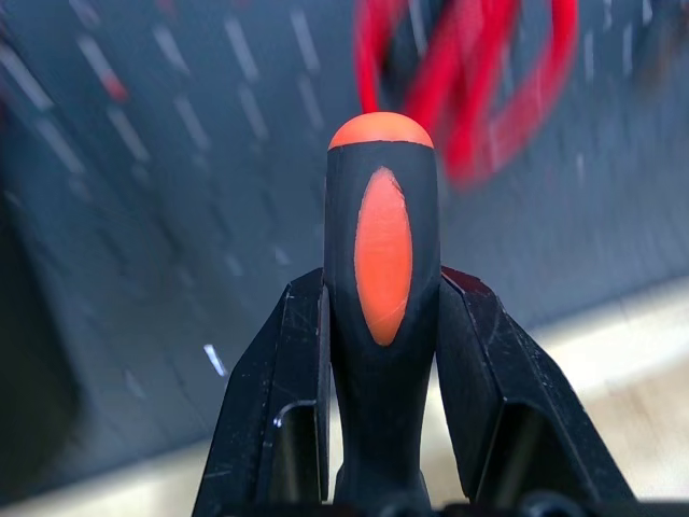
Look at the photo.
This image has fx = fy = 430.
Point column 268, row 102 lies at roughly 6 in from the camera.
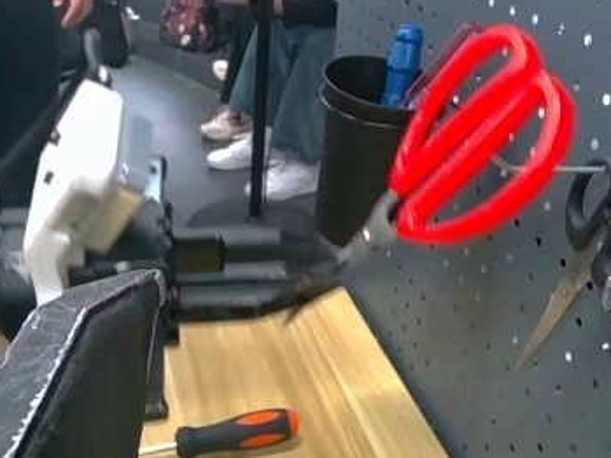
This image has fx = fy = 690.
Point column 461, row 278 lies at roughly 20 in from the camera.
